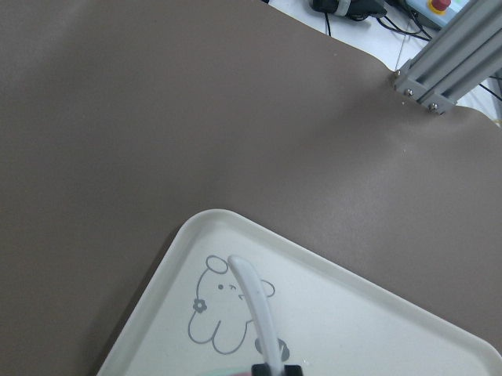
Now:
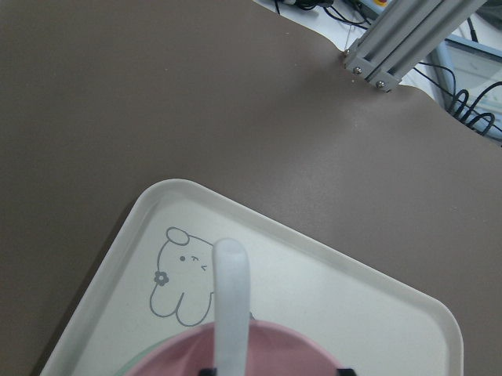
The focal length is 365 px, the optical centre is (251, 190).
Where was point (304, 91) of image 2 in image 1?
[350, 115]
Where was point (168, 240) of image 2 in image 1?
[207, 268]
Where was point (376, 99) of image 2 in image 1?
[429, 122]
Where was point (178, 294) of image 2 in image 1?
[215, 322]
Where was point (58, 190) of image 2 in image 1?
[109, 217]
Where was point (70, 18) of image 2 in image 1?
[126, 50]
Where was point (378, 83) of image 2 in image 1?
[431, 105]
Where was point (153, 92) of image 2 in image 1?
[199, 121]
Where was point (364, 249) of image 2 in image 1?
[407, 283]
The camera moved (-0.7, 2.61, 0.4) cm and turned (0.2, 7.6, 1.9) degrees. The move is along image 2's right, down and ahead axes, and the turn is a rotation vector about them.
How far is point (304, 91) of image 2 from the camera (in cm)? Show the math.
In image 1: (350, 115)
Lens distortion: small
Corrected for the turn = (350, 115) rotated by (-0.2, -7.6, -1.9) degrees = (297, 116)
Parallax in y = 116 - 91 = 25 px
Pixels from centre = 116 - 190 = -74 px
Depth = (focal length * move down - pixels from centre * move ahead) / parallax = (365 * 2.61 - (-74) * 0.4) / 25 = (952.65 - (-29.6)) / 25 = 982.25 / 25 = 39.3 cm
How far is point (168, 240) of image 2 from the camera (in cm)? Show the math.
In image 1: (207, 268)
Lens distortion: small
Corrected for the turn = (207, 268) rotated by (-0.2, -7.6, -1.9) degrees = (159, 274)
Parallax in y = 274 - 240 = 34 px
Pixels from centre = 274 - 190 = 84 px
Depth = (focal length * move down - pixels from centre * move ahead) / parallax = (365 * 2.61 - 84 * 0.4) / 34 = (952.65 - 33.6) / 34 = 919.05 / 34 = 27.0 cm
